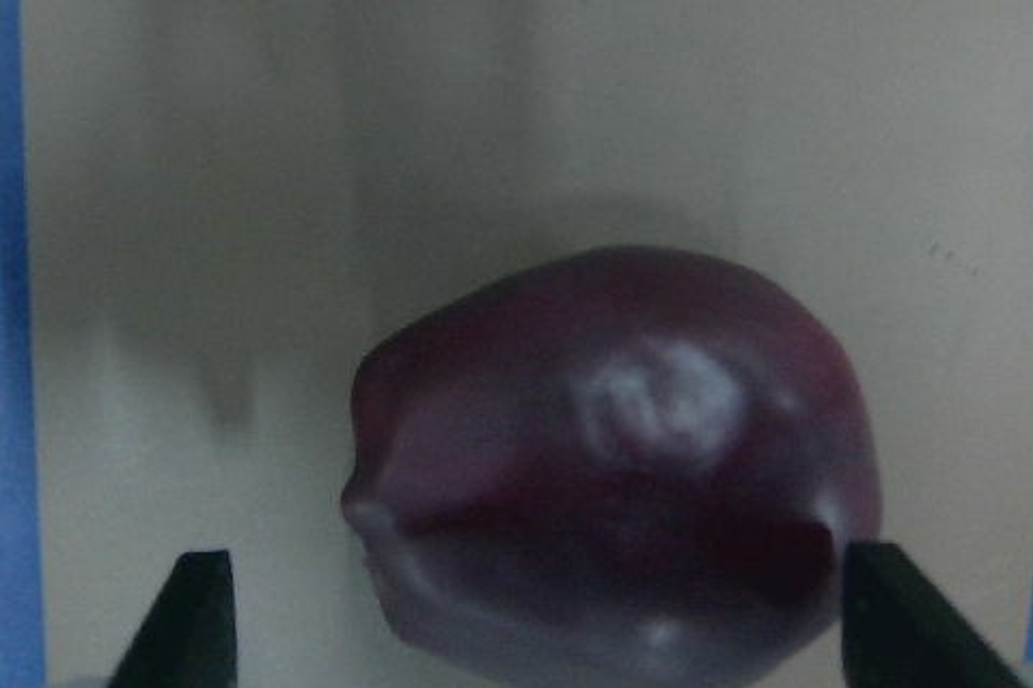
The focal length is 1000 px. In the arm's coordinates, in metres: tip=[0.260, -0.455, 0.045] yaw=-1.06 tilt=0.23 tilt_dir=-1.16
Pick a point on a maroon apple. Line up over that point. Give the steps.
Maroon apple: at (613, 482)
Where the gripper would land: (532, 569)
Error right in the picture ≈ 0.012 m
Error up in the picture ≈ 0.015 m
Picture right, in the arm's axes = (cos(yaw), sin(yaw)) = (cos(-1.06), sin(-1.06)) = (0.489, -0.872)
Picture up, in the arm's axes = (-sin(yaw), cos(yaw)) = (0.872, 0.489)
Move = error right * picture right + error up * picture up = 0.012 * (0.489, -0.872) + 0.015 * (0.872, 0.489) = (0.019, -0.003) m
New position = tip + move = (0.260, -0.455) + (0.019, -0.003) = (0.279, -0.458) m
Length of the move = sqrt(0.019^2 + (-0.003)^2) = 0.019 m
Already lined up (within 0.02 m)? 0.019 < 0.02, so yes
